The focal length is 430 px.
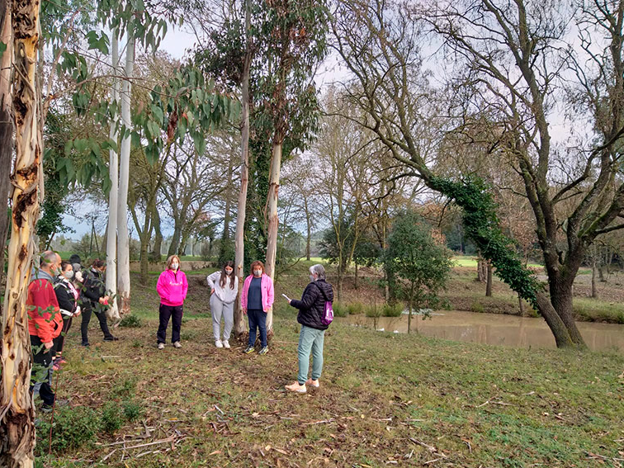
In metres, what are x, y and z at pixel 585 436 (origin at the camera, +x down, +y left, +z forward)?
(2.38, -3.22, 5.01)

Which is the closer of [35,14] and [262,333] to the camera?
[35,14]

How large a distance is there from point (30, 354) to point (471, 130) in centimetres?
1202

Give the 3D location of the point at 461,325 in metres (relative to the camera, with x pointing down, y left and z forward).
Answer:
(4.10, -6.70, 19.08)

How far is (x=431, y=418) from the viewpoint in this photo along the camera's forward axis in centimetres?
520

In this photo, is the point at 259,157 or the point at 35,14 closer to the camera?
the point at 35,14

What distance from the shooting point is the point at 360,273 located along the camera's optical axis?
3227 centimetres

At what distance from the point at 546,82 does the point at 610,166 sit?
302 cm

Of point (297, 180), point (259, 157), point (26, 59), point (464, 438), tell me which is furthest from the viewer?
point (297, 180)

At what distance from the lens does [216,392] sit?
5.54m

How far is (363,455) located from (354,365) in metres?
3.51

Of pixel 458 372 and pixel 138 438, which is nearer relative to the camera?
pixel 138 438

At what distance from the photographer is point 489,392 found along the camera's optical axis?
21.3 ft

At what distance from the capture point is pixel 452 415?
5.34 meters

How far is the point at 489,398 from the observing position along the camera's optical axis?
20.4 feet

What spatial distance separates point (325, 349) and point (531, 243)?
799 inches

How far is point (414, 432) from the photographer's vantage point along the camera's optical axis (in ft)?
15.5

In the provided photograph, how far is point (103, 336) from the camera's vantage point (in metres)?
9.01

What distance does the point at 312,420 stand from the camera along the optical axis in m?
4.86

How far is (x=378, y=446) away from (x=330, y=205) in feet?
73.3

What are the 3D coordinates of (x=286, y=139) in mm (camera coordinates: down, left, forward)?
(-2005, 550, 9027)

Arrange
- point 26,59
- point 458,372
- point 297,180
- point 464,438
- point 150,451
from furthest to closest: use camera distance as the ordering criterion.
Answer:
point 297,180
point 458,372
point 464,438
point 150,451
point 26,59

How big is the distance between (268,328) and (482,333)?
475 inches
